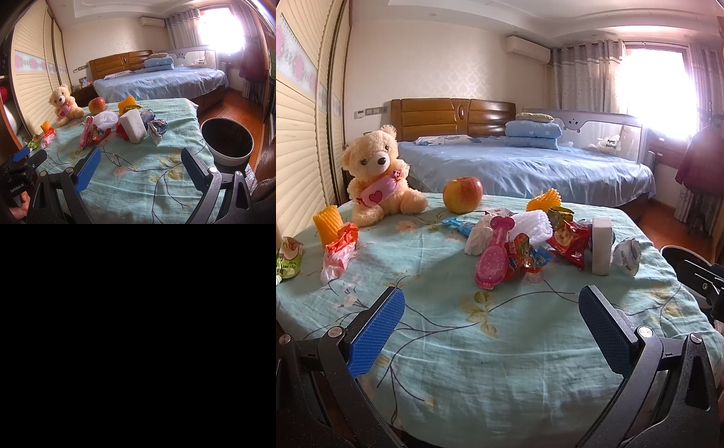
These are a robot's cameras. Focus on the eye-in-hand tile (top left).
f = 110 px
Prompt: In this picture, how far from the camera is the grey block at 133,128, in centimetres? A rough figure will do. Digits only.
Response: 25

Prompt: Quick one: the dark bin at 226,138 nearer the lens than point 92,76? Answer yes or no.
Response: yes

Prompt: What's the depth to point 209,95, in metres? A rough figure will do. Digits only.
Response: 1.09

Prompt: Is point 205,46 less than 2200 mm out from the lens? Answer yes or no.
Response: yes

